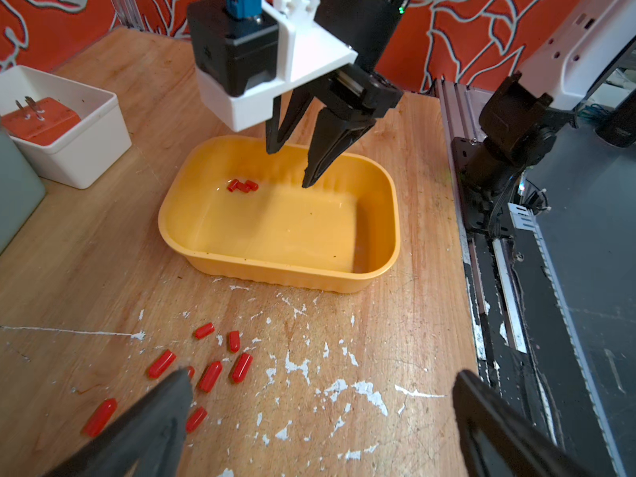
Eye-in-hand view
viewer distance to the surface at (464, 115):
54 cm
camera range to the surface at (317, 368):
27 cm
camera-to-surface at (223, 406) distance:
24 cm
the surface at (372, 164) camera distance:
33 cm
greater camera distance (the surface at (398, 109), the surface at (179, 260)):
The surface at (398, 109)
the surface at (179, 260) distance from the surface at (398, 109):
47 cm
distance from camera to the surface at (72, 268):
29 cm
